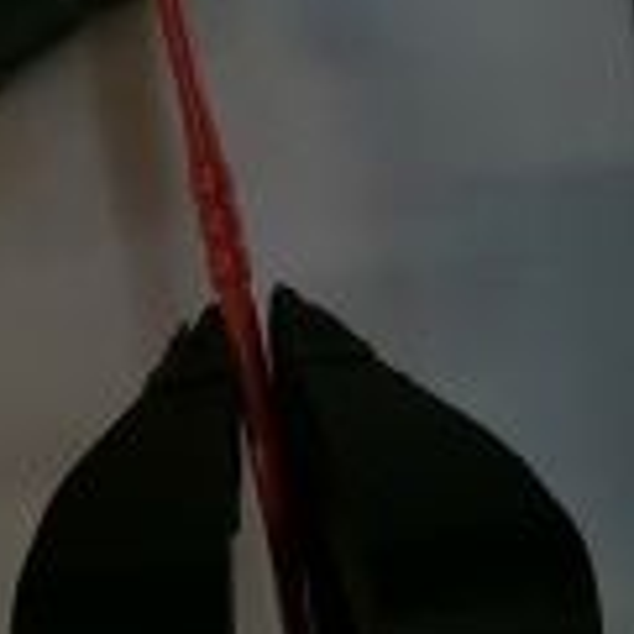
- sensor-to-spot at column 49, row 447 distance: 19.4 centimetres
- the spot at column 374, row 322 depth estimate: 19.4 centimetres
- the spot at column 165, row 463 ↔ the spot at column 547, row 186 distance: 12.9 centimetres
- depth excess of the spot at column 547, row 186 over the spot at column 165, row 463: 10.3 centimetres
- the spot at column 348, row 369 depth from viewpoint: 10.9 centimetres
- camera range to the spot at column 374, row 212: 19.2 centimetres
